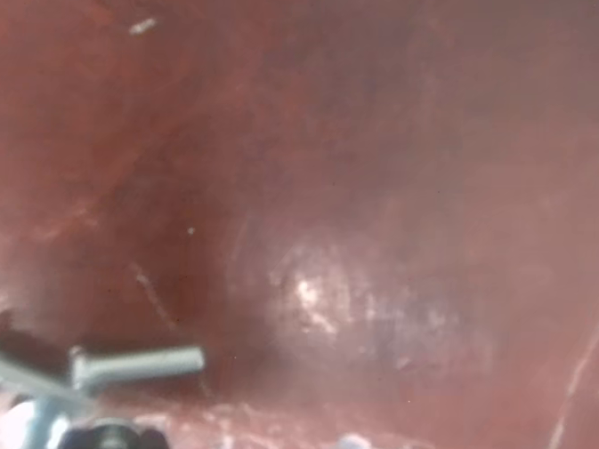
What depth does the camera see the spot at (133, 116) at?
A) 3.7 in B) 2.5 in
A
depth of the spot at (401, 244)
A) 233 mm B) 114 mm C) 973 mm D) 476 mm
B
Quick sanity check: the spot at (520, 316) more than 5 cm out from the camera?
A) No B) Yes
B
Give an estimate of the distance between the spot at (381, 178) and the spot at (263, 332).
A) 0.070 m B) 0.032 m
B
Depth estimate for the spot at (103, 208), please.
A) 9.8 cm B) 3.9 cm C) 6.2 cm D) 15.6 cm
A
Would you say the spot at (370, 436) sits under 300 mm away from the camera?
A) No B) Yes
B
